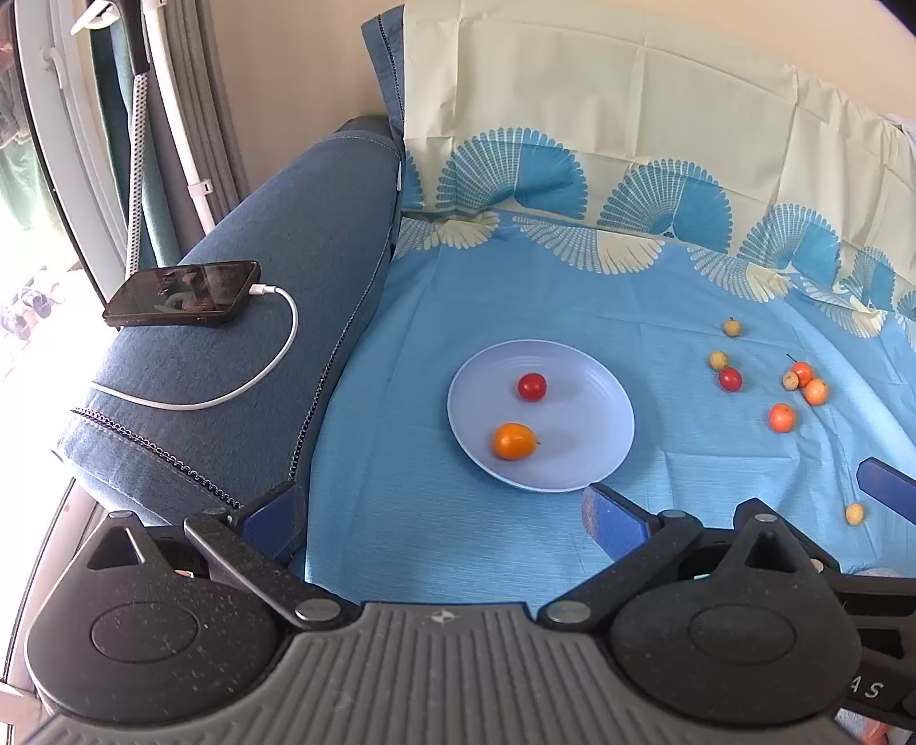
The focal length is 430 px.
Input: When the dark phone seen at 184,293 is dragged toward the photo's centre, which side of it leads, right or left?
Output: Right.
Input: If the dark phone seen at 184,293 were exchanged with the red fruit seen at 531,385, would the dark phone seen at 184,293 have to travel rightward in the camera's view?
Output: Yes.
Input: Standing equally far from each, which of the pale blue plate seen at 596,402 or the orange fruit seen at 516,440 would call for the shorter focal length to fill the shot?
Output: The pale blue plate.
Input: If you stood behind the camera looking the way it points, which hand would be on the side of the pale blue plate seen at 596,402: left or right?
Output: Right.
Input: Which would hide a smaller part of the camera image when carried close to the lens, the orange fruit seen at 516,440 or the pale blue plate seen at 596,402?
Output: The orange fruit.
